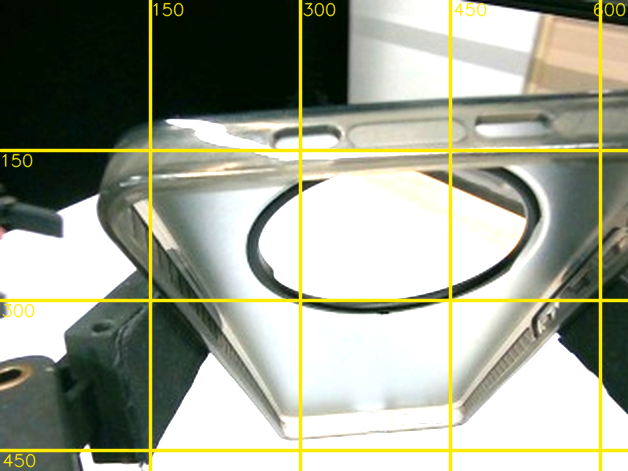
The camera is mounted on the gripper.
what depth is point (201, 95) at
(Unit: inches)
Around 51.0 inches
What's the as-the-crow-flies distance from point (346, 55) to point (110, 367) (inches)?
Around 69.0 inches
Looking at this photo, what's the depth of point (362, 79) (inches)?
Around 70.8 inches
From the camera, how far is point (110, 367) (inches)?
Around 2.6 inches
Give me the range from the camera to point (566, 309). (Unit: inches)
Around 3.0 inches
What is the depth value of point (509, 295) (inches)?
Around 3.0 inches
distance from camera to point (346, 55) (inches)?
Around 65.2 inches
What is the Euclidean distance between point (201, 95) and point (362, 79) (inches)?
Around 30.6 inches
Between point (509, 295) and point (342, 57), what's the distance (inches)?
Around 67.7 inches
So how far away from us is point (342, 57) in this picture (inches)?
Around 64.8 inches
